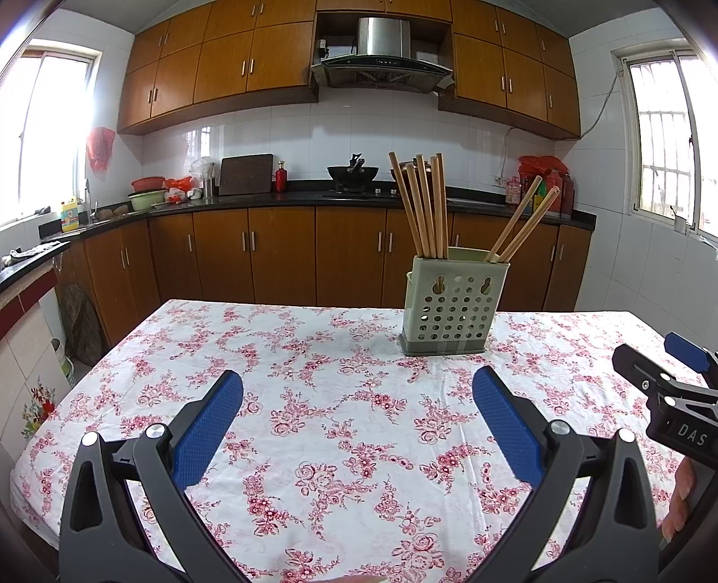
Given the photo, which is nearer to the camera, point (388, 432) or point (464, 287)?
point (388, 432)

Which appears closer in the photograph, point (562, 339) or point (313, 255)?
point (562, 339)

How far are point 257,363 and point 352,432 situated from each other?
0.162 m

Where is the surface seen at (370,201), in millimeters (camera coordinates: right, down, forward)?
(63, -464, 1378)

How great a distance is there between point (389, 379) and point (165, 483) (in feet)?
0.991

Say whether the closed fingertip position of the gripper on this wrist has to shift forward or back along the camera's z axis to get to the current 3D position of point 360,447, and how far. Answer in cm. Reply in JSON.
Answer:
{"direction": "forward", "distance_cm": 9.9}

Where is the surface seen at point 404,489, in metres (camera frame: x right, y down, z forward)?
(0.039, 0.165, 0.185)

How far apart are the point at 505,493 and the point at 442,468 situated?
66 mm

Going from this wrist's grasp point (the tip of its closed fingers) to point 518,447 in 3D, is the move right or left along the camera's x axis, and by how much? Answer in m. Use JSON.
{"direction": "right", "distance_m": 0.051}

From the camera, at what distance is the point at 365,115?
1676 millimetres

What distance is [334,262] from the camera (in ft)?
4.919

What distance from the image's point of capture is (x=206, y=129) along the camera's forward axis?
65.08 inches

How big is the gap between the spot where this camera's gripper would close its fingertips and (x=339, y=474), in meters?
0.142

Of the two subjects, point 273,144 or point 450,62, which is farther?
point 273,144

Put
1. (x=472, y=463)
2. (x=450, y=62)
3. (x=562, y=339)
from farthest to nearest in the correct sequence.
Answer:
(x=450, y=62) > (x=562, y=339) > (x=472, y=463)

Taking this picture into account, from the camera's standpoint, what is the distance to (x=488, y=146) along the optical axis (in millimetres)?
1741

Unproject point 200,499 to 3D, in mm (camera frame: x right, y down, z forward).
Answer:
(-129, 171, 151)

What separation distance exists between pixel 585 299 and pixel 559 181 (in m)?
0.878

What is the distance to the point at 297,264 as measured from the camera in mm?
1496

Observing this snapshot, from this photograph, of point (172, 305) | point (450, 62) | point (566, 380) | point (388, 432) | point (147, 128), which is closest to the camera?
point (388, 432)

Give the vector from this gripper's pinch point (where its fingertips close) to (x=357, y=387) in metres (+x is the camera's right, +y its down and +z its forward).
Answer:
(0.000, 0.077, 0.180)

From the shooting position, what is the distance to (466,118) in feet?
5.470

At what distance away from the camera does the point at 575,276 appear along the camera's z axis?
5.073 feet

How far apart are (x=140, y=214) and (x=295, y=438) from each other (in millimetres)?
1771

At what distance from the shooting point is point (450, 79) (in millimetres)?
1274

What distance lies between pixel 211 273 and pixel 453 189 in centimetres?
175.5

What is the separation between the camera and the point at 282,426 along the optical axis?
0.247m
